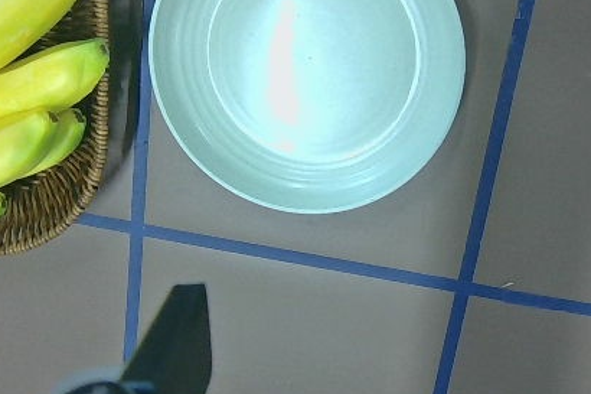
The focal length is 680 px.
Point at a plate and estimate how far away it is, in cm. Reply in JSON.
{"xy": [307, 51], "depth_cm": 43.2}
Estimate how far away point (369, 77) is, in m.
0.43
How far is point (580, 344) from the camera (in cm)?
48.1
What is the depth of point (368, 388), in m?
0.51
